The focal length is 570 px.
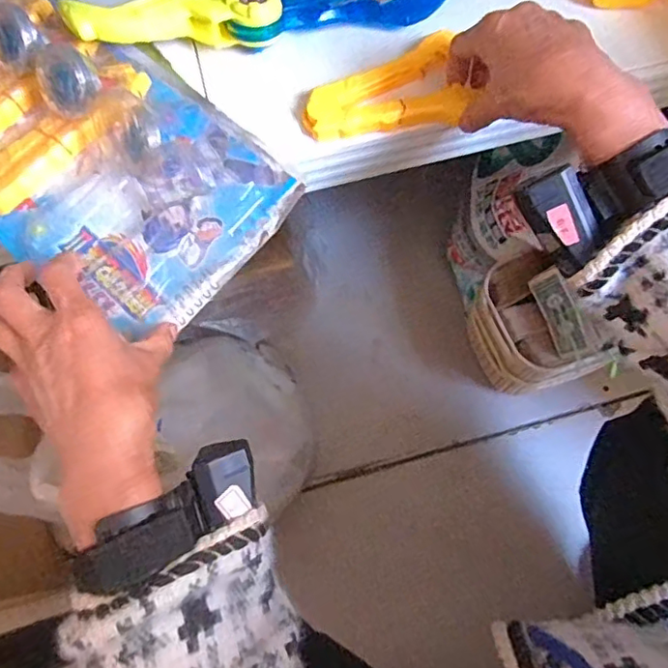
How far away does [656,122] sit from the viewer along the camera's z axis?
30.4 centimetres

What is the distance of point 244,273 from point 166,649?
16.49 inches

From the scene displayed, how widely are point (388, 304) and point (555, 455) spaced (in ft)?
0.900

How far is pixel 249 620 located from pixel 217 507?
0.205 ft

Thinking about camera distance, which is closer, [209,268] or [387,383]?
[209,268]

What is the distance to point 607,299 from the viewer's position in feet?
1.116

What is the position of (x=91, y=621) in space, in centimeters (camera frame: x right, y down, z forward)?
(-11.1, 13.0, 27.2)

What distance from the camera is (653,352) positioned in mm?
335

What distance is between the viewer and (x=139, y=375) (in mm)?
326

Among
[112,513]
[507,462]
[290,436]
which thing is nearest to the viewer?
[112,513]

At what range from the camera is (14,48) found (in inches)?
16.19

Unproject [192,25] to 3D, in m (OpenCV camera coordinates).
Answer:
(-0.112, -0.244, 0.437)

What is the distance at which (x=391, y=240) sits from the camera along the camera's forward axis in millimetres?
771

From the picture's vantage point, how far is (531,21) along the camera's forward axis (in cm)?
33.7

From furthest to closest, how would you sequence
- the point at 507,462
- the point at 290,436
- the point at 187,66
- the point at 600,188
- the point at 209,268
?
1. the point at 507,462
2. the point at 290,436
3. the point at 187,66
4. the point at 209,268
5. the point at 600,188

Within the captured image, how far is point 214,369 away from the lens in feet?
2.090

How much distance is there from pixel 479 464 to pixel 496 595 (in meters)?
0.139

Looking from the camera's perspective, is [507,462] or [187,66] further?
[507,462]

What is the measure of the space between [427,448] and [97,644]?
492 mm

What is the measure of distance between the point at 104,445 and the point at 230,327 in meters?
0.361

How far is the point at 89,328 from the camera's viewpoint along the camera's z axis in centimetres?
32.1

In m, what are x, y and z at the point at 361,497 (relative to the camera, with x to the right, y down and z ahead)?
(0.031, 0.189, 0.686)

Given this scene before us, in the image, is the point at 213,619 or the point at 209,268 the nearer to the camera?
the point at 213,619
